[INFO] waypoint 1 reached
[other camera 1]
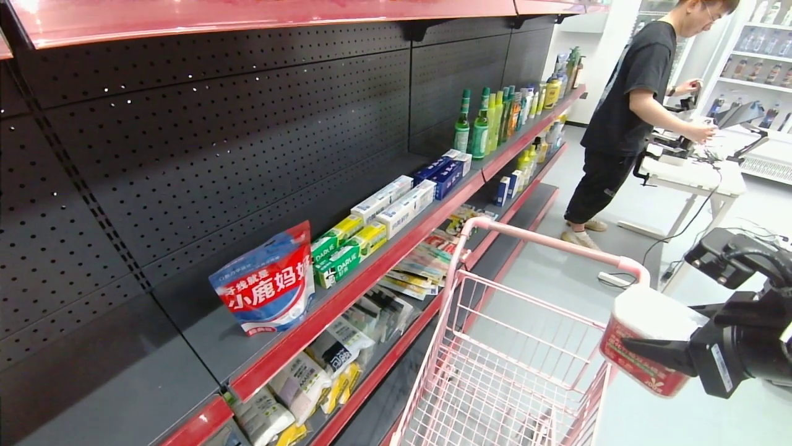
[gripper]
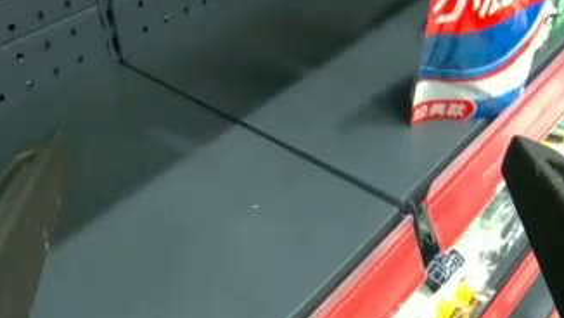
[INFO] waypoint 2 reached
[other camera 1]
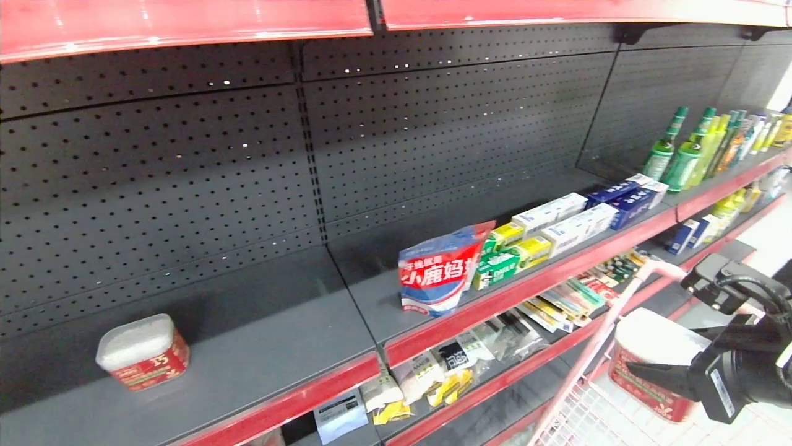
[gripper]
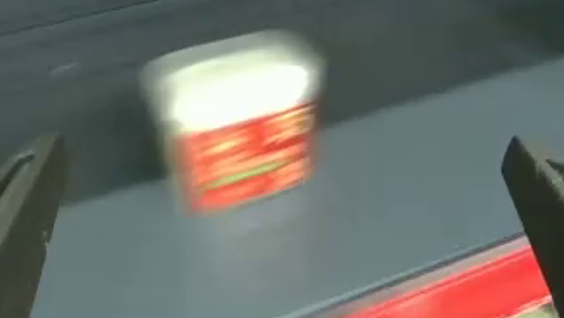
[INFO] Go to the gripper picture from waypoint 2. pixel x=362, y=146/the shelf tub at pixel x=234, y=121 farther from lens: Pixel x=362, y=146.
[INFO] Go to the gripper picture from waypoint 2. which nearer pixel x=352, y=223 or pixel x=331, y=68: Pixel x=352, y=223.
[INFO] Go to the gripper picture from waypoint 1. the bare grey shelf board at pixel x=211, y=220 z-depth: 36.1 cm.
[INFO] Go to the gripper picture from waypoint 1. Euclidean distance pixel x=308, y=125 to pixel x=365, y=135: 4.3 cm.
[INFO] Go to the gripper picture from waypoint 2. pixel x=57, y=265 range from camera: 34.0 cm.
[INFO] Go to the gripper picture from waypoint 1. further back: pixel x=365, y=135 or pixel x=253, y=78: Pixel x=253, y=78.
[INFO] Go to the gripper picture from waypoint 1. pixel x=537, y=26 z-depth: 40.8 cm.
